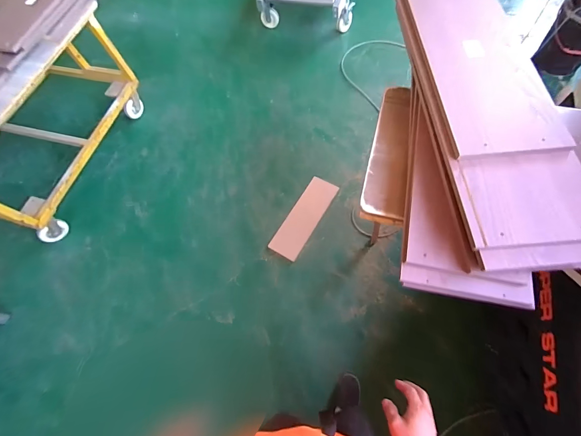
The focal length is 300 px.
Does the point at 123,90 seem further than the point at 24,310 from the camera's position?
Yes

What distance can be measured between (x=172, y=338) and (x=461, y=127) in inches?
60.38

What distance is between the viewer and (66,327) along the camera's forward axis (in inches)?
59.30

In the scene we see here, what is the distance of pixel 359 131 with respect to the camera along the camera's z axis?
6.231ft

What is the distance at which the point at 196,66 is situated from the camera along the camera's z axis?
7.372ft

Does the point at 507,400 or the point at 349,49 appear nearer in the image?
the point at 507,400

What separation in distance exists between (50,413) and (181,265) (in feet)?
3.08

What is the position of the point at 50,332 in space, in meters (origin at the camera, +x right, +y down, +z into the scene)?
(-1.155, 0.554, 1.492)

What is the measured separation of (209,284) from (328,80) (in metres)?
1.65

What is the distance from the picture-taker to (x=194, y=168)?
6.211 ft

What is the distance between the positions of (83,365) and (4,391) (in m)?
0.35

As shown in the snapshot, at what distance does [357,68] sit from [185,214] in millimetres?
1631

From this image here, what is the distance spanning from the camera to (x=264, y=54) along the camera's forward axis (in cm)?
227.7

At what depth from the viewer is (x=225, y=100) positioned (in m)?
2.12

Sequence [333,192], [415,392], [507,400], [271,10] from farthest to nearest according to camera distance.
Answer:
[271,10]
[333,192]
[507,400]
[415,392]

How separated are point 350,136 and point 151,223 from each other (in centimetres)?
129.7

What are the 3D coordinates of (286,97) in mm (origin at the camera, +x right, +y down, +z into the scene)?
(-24, -863, 2148)

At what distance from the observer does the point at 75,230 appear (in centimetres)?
174.1

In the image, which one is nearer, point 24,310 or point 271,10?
point 24,310

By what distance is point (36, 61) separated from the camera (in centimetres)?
134.7

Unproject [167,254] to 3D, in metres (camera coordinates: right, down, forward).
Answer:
(-0.669, 0.199, 1.670)

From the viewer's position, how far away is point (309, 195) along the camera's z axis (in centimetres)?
175.5

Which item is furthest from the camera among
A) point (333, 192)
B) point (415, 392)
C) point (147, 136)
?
point (147, 136)
